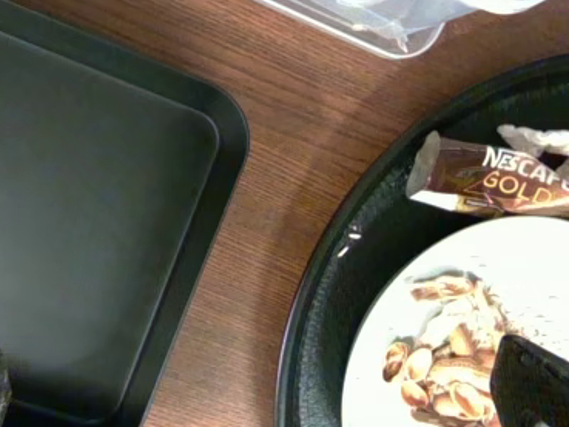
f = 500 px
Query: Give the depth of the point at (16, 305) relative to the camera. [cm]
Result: 24
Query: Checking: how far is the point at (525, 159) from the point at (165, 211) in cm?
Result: 18
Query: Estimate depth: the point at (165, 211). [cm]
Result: 25
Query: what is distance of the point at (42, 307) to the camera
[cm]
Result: 24
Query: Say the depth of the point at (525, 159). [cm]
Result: 25
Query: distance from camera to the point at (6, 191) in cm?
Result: 23
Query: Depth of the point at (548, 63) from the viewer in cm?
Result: 26
